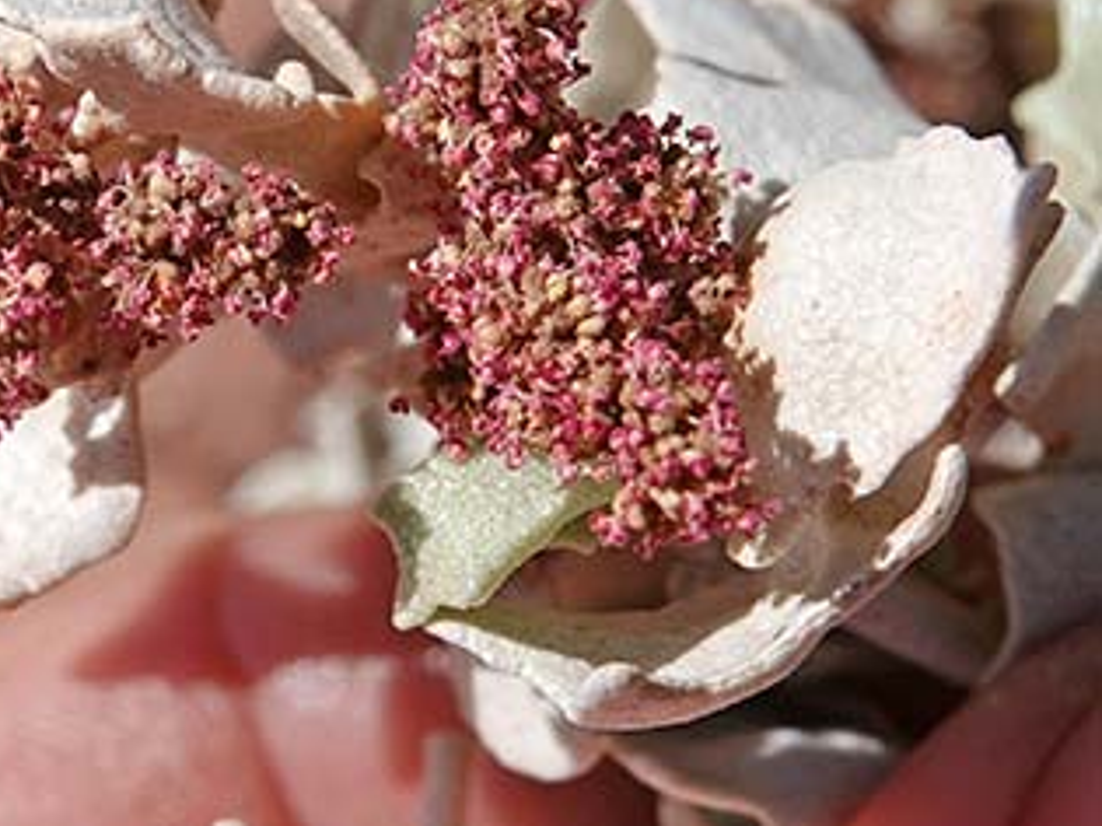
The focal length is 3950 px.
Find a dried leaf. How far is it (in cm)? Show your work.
Pixel: (715, 614)
Opposite edges: (498, 670), (960, 502)
Apparent size = sqrt((960 - 498)^2 + (670 - 502)^2) = 492 px
Physical size: about 1.5 cm
Distance = focal length * physical size / apparent size = 3950 * 1.5 / 492 = 12.0 cm
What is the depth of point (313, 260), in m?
0.117
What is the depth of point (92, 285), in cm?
11.8
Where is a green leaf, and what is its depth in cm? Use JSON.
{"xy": [474, 526], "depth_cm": 11.9}
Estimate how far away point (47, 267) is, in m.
0.115
